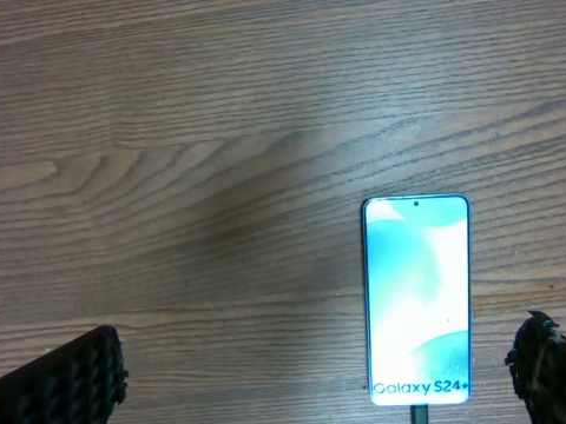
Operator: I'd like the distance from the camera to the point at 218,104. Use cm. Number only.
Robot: 28.0
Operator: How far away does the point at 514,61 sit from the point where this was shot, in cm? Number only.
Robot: 25.6
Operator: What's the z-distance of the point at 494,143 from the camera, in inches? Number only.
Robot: 10.4
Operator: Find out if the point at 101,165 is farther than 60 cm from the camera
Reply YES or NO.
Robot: NO
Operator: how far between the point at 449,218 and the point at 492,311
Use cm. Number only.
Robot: 8.1
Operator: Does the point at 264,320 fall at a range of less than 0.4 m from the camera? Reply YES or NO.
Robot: YES
